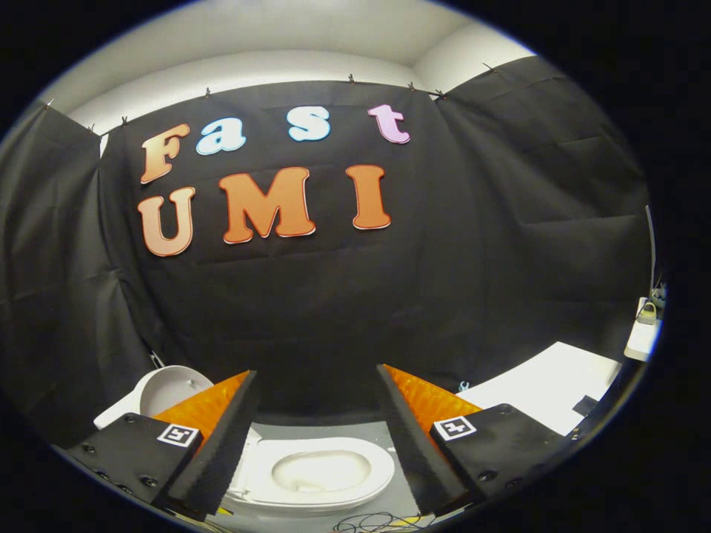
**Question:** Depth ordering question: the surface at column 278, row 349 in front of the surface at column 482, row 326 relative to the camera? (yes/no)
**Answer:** Yes

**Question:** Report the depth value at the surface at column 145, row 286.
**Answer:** Maybe 863 millimeters.

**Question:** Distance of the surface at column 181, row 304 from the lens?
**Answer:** That's 900 millimeters.

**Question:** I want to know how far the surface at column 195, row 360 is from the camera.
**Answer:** Approximately 953 millimeters.

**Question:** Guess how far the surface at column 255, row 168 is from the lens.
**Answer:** Close to 958 millimeters.

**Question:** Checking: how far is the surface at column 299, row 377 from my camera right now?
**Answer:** About 1031 millimeters.

